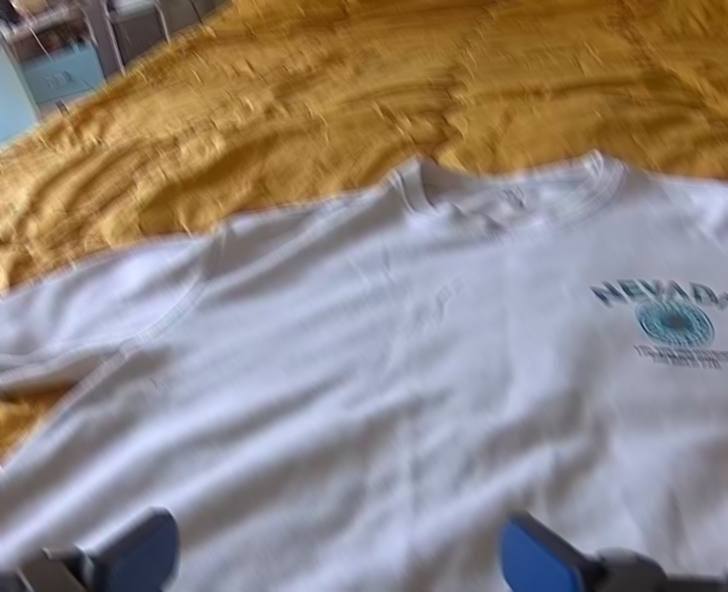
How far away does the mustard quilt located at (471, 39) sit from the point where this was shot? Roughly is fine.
117 cm
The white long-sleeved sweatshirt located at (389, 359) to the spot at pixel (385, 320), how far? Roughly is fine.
4 cm
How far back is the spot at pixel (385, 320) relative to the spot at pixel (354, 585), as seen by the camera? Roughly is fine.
18 cm
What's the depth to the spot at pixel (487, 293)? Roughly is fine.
38 cm
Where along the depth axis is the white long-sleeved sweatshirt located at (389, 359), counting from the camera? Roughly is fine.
33 cm
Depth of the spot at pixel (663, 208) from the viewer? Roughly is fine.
45 cm
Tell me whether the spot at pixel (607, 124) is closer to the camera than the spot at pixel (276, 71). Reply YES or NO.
YES
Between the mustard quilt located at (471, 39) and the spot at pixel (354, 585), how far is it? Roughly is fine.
118 cm
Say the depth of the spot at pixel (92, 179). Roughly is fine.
68 cm
